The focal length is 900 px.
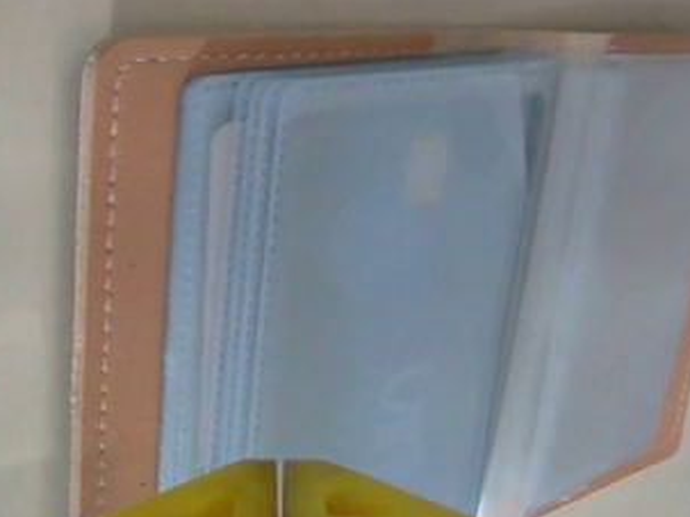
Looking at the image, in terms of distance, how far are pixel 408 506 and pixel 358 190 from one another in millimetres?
57

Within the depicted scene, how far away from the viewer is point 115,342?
0.397ft

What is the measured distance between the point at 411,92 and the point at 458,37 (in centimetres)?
2.5

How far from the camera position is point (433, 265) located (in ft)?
0.473

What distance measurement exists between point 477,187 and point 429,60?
0.071ft

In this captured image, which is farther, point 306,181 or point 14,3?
point 306,181

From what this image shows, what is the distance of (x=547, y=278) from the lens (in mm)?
174

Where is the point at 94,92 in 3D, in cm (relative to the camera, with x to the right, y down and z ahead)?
(-3.1, -2.0, 10.7)

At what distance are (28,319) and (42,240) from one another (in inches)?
0.44

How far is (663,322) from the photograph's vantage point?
21.4 cm

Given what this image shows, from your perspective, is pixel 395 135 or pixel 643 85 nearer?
pixel 395 135

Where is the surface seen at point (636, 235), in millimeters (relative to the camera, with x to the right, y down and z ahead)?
(60, -5, 192)

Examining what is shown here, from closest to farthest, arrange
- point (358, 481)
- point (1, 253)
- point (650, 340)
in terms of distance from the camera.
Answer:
point (358, 481) → point (1, 253) → point (650, 340)

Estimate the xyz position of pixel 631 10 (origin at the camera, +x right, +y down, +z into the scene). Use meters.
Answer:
(0.057, -0.049, 0.178)

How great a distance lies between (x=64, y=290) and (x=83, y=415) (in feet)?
0.058

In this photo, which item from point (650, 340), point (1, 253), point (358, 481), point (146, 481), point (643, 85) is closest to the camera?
point (358, 481)

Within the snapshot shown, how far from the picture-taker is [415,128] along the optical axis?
13.2 centimetres

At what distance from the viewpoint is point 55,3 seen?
104 mm

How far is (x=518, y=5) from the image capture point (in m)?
0.157

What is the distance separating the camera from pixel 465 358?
0.520ft

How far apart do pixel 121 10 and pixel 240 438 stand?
0.210 feet

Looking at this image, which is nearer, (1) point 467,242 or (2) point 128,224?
(2) point 128,224

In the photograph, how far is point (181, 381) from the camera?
0.128 m
